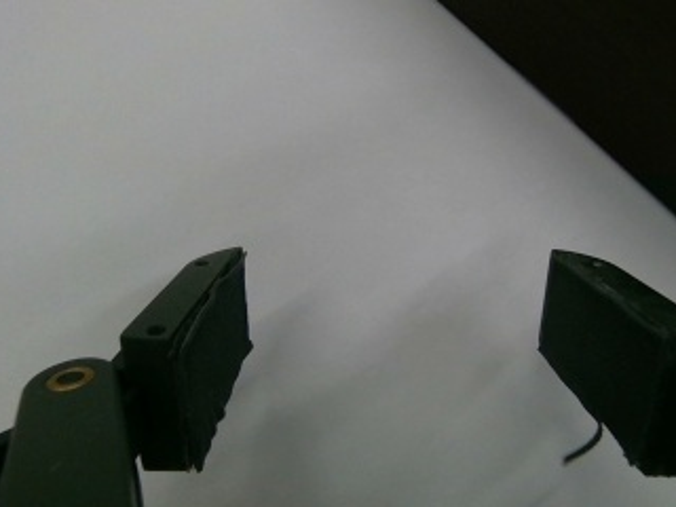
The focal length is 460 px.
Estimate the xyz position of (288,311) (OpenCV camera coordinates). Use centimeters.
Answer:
(-1.3, 1.5, 12.3)

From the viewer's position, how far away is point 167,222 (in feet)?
0.444

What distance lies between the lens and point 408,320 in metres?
0.120

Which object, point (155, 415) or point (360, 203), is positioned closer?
point (155, 415)

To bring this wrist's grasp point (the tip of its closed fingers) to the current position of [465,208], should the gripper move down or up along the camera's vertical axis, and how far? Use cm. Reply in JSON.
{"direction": "up", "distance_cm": 2.1}

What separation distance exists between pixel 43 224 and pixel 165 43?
77 millimetres

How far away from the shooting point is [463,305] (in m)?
0.122

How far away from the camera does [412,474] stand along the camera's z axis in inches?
4.14

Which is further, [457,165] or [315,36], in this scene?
[315,36]

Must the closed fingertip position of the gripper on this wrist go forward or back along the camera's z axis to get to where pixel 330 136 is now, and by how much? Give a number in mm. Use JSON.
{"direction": "forward", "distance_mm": 33}

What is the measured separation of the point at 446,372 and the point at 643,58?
9.5 cm

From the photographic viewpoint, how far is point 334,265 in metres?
0.128

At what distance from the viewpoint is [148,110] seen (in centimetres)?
15.3

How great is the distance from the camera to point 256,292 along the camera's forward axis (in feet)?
0.411

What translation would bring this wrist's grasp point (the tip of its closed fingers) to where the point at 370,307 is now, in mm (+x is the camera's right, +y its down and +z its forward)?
(-5, 7, 9)

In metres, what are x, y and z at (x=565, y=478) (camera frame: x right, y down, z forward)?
(0.052, 0.052, 0.103)

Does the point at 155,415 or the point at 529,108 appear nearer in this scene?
the point at 155,415

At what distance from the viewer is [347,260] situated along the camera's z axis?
0.128 metres

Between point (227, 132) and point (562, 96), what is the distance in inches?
4.24

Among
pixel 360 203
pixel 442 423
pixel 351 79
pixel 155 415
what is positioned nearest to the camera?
pixel 155 415

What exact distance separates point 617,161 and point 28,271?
0.175m

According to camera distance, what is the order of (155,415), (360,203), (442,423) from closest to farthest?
(155,415), (442,423), (360,203)

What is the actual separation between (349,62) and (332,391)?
0.364ft

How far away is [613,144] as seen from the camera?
0.443 feet

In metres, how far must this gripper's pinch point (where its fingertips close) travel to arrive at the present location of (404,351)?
0.018

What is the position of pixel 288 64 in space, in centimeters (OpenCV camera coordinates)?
(-1.7, -6.6, 16.0)

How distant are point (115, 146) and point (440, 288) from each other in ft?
0.362
